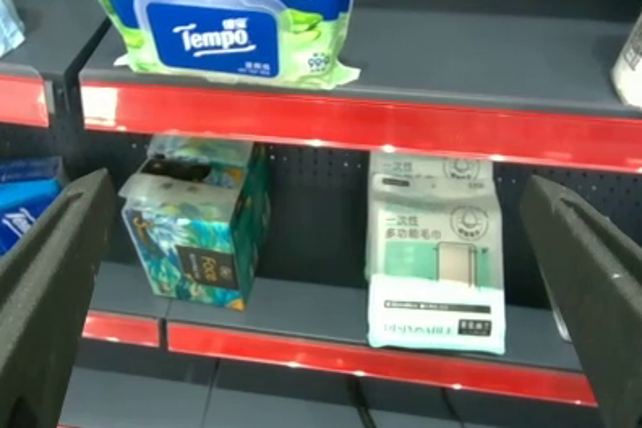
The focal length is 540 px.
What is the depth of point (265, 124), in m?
0.41
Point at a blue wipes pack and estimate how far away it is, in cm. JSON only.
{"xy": [7, 190], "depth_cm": 67.9}
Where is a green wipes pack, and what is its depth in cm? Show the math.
Pixel: (229, 15)
Endpoints: (103, 5), (350, 14)
Size in pixels = √((350 - 103)² + (14 - 5)²) = 247 px
Physical size ≈ 17.4 cm
Depth = focal length × physical size / size in pixels = 540 × 17.4 / 247 = 38.0 cm
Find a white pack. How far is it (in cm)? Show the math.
Pixel: (435, 216)
Endpoints: (436, 177), (436, 347)
Size in pixels = 347 - 177 = 170 px
Physical size ≈ 22.3 cm
Depth = focal length × physical size / size in pixels = 540 × 22.3 / 170 = 70.8 cm
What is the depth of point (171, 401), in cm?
96.1
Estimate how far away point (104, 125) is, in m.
0.43
